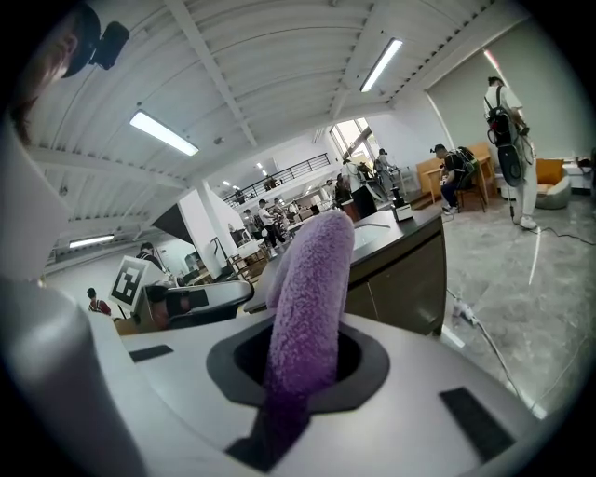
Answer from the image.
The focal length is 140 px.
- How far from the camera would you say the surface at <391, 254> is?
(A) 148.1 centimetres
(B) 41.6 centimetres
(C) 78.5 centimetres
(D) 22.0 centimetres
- (B) 41.6 centimetres
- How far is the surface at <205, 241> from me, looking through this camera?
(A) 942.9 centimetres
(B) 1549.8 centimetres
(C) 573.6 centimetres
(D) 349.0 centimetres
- (D) 349.0 centimetres
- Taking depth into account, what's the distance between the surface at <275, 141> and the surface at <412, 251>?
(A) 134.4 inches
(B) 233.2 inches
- (A) 134.4 inches
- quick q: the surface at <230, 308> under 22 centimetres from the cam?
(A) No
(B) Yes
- (B) Yes
